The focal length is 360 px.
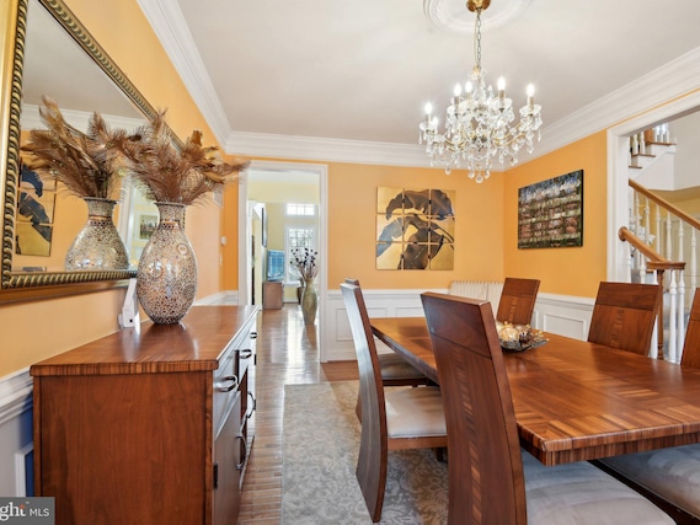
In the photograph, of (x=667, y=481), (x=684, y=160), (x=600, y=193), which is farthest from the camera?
(x=684, y=160)

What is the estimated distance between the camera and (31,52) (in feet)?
3.09

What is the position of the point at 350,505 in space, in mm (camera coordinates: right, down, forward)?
(3, 1162, 1693)

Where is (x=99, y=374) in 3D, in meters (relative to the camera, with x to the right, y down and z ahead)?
(-0.63, 0.28, 0.91)

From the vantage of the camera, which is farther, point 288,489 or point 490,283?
point 490,283

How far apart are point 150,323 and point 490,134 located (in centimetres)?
210

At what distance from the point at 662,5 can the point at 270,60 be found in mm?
2324

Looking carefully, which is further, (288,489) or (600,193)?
(600,193)

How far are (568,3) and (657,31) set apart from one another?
2.38ft

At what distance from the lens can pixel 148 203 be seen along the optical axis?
166cm

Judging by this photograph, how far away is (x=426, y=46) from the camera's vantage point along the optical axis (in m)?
2.27

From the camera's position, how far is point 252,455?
2168mm

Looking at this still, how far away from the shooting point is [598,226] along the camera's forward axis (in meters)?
3.08

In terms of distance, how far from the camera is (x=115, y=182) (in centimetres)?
134

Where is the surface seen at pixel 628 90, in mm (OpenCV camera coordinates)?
(2209, -1365, 2735)

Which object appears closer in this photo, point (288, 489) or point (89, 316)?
point (89, 316)

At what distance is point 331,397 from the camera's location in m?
3.06

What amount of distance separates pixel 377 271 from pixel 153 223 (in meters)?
2.88

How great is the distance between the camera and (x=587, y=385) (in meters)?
1.19

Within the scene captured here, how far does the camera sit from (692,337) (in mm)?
1475

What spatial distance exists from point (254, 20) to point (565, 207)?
3.13 metres

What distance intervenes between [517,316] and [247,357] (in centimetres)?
184

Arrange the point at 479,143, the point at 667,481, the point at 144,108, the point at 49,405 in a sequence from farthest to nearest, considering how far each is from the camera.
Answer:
the point at 479,143
the point at 144,108
the point at 667,481
the point at 49,405
